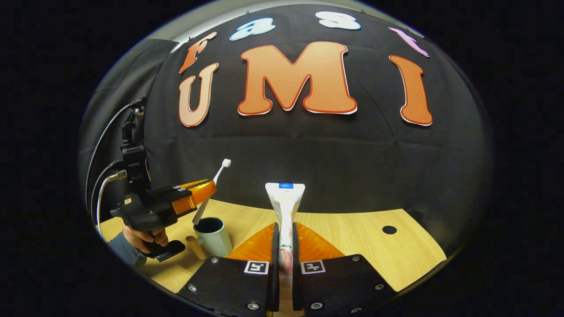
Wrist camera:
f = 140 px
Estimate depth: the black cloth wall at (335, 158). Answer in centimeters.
37.9
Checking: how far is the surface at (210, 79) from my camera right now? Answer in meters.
0.398
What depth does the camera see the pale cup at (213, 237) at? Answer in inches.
8.5
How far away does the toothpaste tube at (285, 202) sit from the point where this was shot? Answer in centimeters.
15.1
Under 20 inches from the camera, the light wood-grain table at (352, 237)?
Yes
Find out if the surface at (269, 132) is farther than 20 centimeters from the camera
Yes
